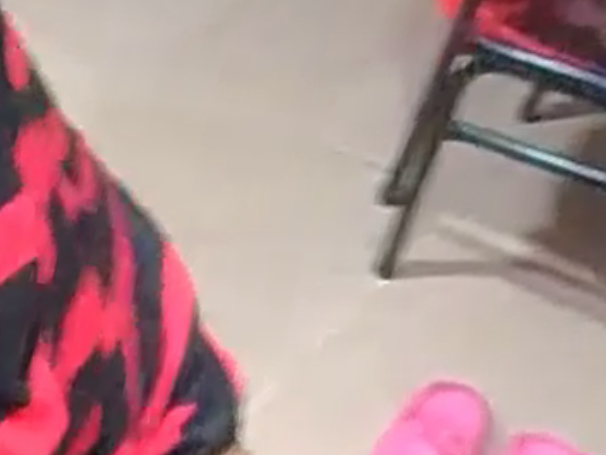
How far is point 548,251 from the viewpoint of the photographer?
1489 mm

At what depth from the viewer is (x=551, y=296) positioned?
141.1 cm

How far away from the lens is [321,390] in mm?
1474

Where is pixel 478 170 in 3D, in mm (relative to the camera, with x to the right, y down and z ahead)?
(197, -66, 1469)

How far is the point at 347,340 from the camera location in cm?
146.0

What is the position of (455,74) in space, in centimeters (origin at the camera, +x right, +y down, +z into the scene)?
(14.5, -14.8, 122.9)

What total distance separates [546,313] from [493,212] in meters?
0.147

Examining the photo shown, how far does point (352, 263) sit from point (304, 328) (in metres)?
0.097

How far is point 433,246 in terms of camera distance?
1460 millimetres

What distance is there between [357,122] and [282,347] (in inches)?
12.22

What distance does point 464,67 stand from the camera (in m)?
1.212

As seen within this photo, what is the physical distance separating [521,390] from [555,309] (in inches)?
3.73

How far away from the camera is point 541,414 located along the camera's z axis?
1390mm

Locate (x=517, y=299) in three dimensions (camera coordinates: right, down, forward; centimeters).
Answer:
(23.0, 7.7, 141.5)

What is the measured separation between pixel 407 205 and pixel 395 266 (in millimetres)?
104

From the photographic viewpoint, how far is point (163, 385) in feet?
0.945

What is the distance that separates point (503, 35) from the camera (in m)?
1.194

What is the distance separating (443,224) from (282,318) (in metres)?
0.218
